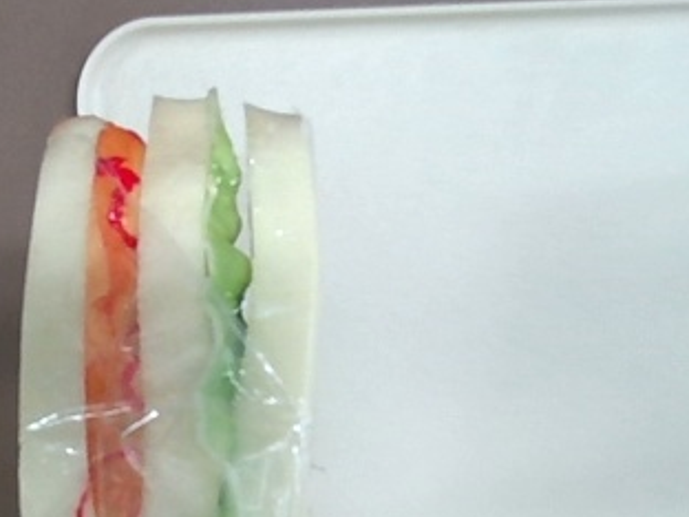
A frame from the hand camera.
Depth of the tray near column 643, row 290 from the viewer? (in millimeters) 398 millimeters
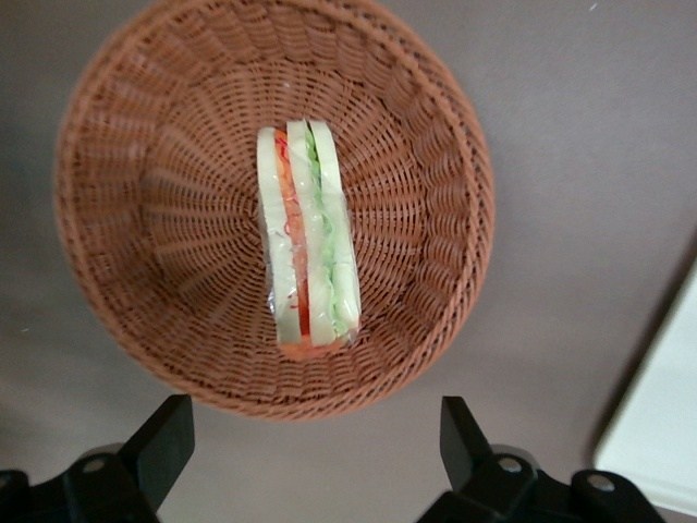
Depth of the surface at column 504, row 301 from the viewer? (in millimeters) 334 millimeters
